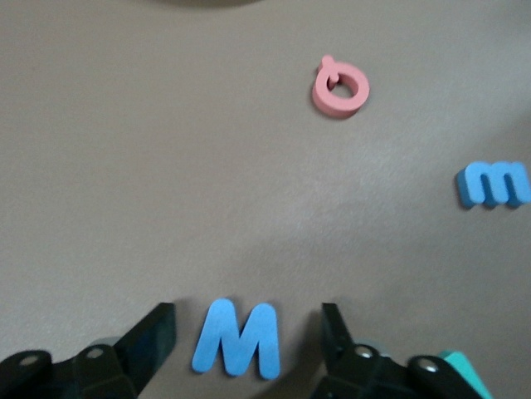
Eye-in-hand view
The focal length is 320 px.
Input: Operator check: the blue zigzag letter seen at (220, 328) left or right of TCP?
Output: Left!
